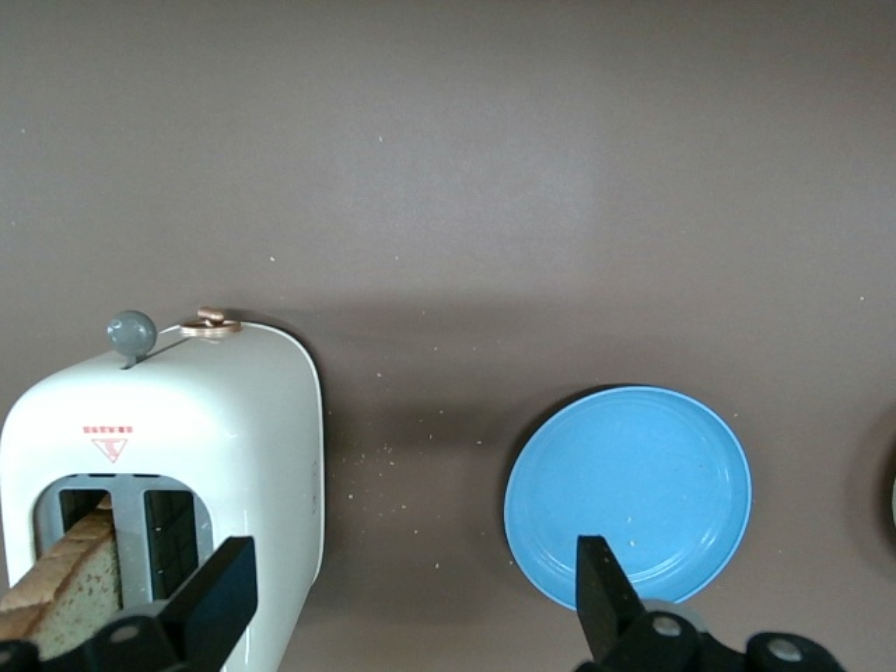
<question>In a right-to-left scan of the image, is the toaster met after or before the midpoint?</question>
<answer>After</answer>
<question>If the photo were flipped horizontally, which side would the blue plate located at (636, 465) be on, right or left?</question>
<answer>Left</answer>
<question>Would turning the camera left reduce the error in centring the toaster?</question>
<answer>Yes</answer>
